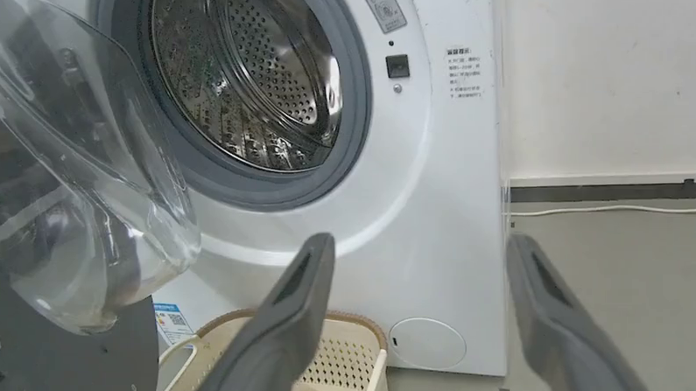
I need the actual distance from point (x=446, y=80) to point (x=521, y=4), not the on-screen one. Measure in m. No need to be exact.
Roughly 0.55 m.

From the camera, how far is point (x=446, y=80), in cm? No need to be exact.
Its depth is about 41 cm.

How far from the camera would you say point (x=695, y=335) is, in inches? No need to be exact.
I'd say 24 in.

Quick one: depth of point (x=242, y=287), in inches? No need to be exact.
Roughly 26 in.

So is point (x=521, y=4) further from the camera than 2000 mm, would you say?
nope

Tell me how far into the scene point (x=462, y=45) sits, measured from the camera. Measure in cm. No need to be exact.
Roughly 39 cm from the viewpoint.

